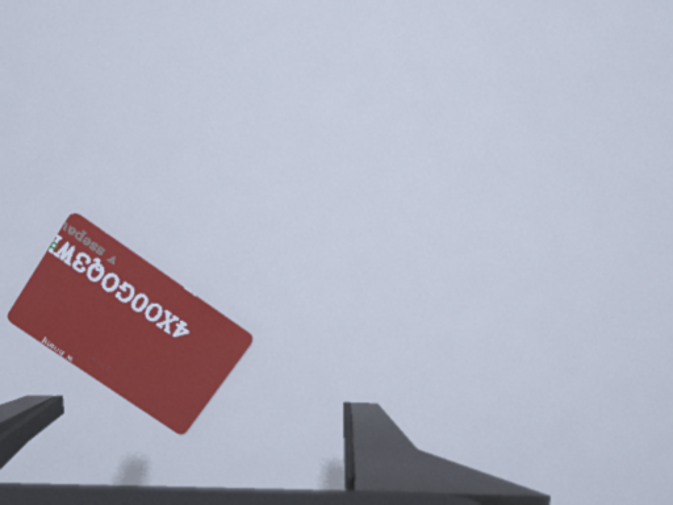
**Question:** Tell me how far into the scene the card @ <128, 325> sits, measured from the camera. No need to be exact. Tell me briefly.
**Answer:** Around 155 millimeters.

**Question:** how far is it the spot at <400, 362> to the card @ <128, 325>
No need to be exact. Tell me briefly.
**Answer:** About 110 millimeters apart.

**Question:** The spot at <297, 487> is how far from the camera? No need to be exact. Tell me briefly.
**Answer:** Its depth is about 165 millimeters.

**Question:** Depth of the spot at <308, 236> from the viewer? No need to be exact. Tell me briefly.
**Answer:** 149 millimeters from the camera.

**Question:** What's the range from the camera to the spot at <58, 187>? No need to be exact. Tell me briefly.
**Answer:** Roughly 148 millimeters.

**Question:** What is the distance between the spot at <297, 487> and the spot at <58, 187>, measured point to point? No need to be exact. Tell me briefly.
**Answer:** That's roughly 155 millimeters.

